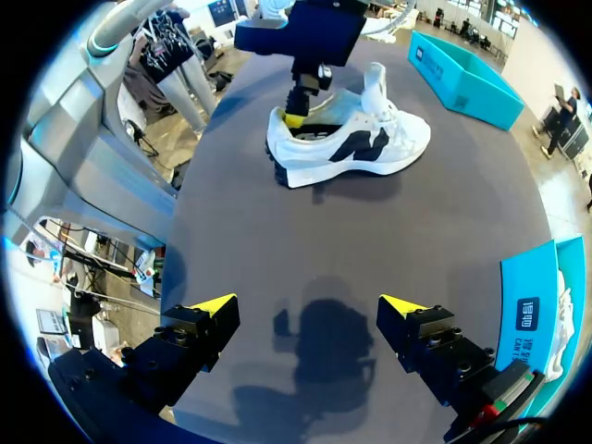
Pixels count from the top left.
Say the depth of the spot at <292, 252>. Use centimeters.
From the lens, the spot at <292, 252> is about 28.0 cm away.
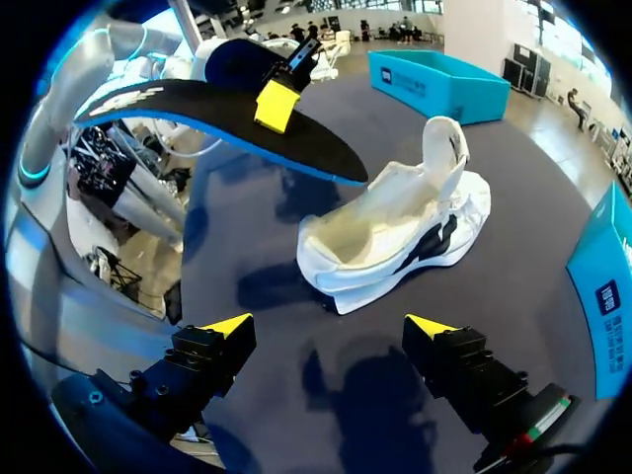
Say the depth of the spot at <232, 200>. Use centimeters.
From the lens, the spot at <232, 200> is about 38.2 cm away.
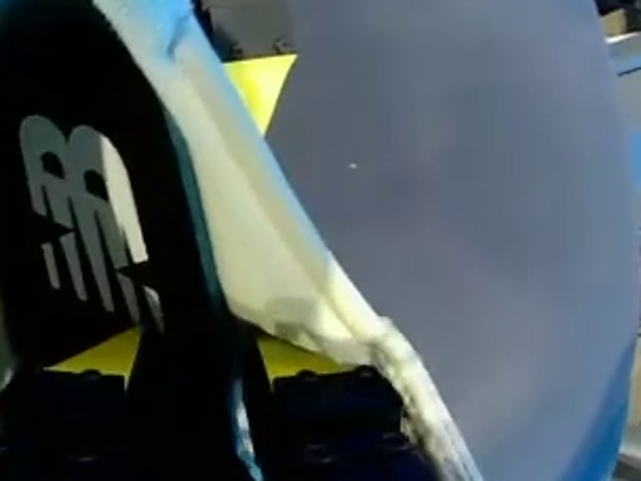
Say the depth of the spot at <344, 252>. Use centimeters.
From the lens, the spot at <344, 252> is about 17.5 cm away.
